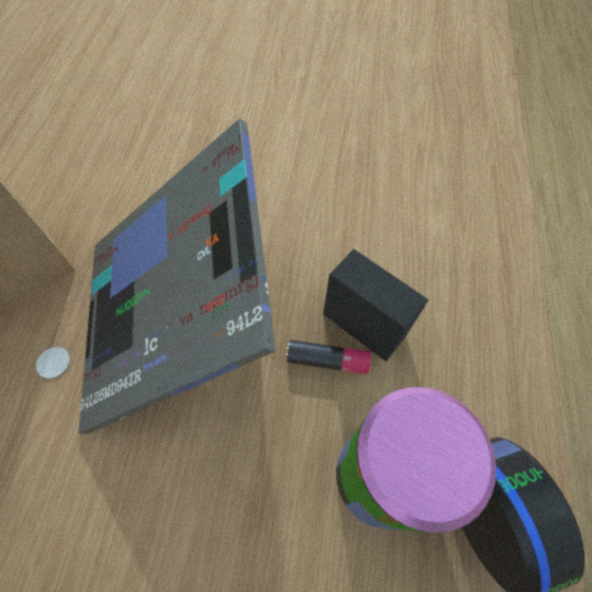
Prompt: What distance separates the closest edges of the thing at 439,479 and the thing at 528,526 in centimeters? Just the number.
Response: 0.7

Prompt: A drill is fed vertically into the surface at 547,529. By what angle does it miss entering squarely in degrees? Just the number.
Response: 9

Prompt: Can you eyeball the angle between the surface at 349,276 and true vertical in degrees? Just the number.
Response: 90

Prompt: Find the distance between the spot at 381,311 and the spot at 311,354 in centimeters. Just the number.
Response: 7.0

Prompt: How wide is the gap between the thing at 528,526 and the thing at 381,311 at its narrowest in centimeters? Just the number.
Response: 8.0

